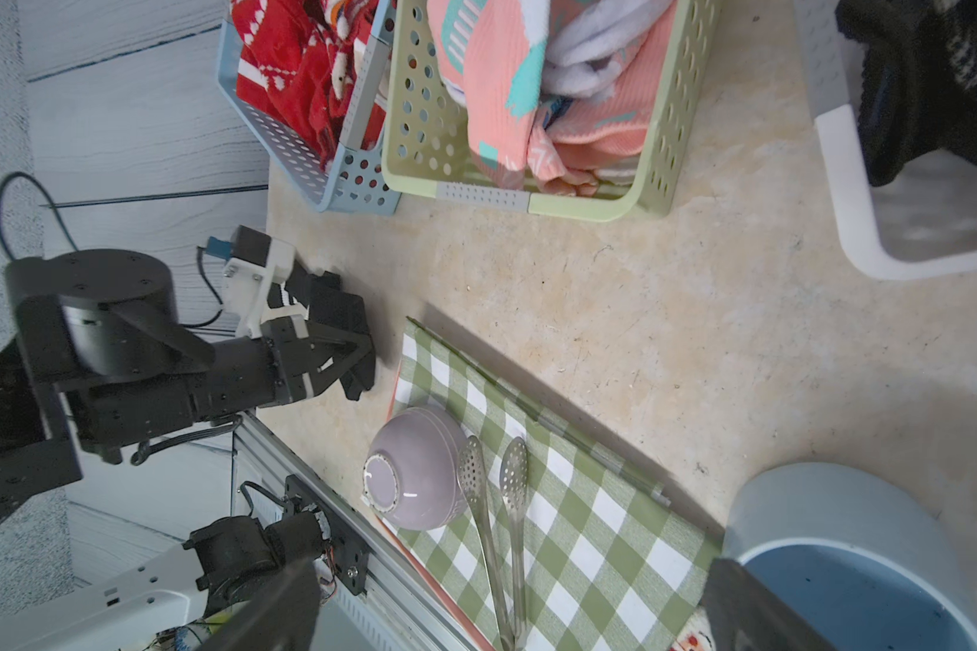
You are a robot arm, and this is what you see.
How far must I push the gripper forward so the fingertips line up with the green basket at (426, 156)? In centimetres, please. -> 29.0 centimetres ahead.
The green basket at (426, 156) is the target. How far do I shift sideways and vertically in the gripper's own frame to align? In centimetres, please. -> It's 7.6 centimetres to the left and 7.0 centimetres up in the gripper's frame.
